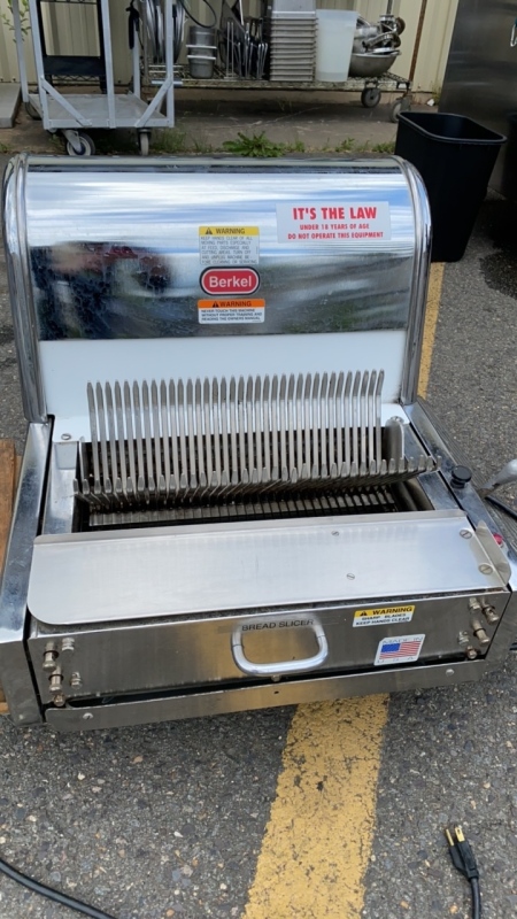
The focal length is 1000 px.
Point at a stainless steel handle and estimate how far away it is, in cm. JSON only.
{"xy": [280, 664], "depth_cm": 113.4}
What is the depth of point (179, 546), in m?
1.169
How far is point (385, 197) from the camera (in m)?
1.333
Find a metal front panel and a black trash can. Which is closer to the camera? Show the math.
Metal front panel: at (252, 566), depth ≈ 115.6 cm
Black trash can: at (449, 172), depth ≈ 235.7 cm
Depths: 115.6 < 235.7
Closer: metal front panel
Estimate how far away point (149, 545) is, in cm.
116.9
